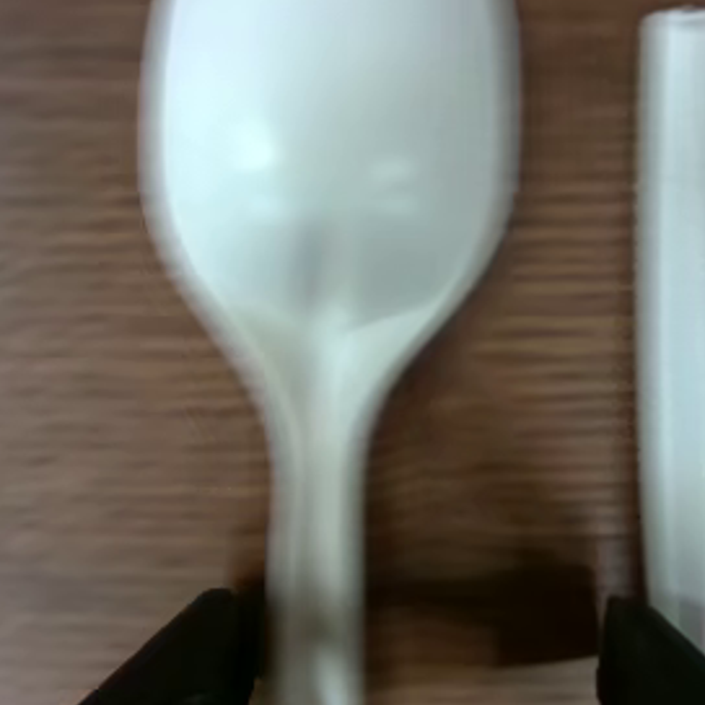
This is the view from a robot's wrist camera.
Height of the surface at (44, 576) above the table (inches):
0.0
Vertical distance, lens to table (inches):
3.7
